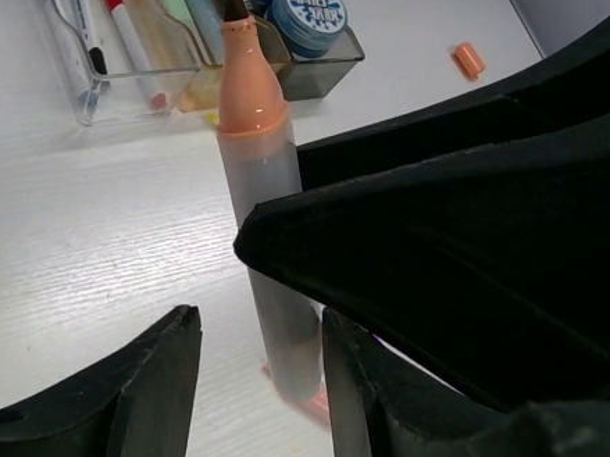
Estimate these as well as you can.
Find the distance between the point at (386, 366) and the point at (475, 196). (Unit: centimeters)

3.4 centimeters

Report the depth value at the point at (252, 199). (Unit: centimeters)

11.5 centimeters

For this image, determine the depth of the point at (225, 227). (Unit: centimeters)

42.1 centimeters

